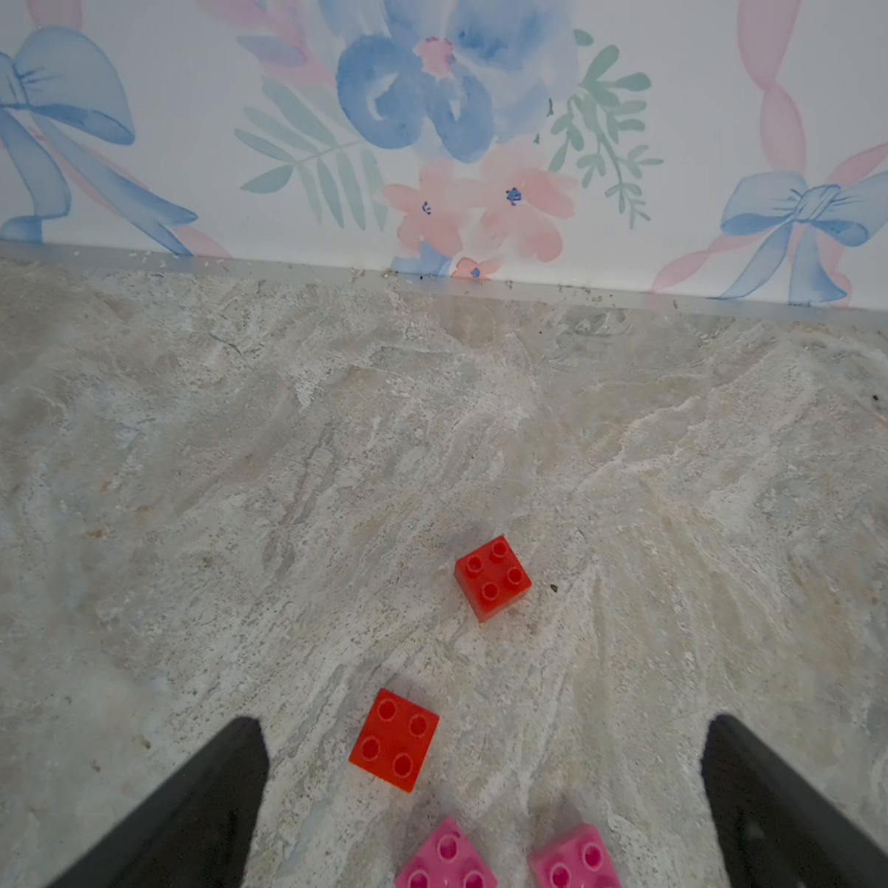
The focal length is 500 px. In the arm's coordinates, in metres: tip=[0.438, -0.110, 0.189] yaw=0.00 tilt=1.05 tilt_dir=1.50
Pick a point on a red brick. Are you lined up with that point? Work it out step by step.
Red brick: pixel (393, 738)
Going straight down, the gripper lands at: (443, 773)
Offset right in the image ~ -0.025 m
Offset up in the image ~ 0.012 m
Image right, in the arm's axes = (cos(yaw), sin(yaw)) = (cos(0.00), sin(0.00)) = (1.000, 0.000)
Image up, in the arm's axes = (-sin(yaw), cos(yaw)) = (0.000, 1.000)
Move = offset right * image right + offset up * image up = -0.025 * (1.000, 0.000) + 0.012 * (0.000, 1.000) = (-0.025, 0.012) m
New position = tip + move = (0.438, -0.110) + (-0.025, 0.012) = (0.413, -0.098) m
Length of the move = sqrt((-0.025)**2 + 0.012**2) = 0.028 m
Lined up (within 0.02 m)? 0.028 >= 0.02, so no
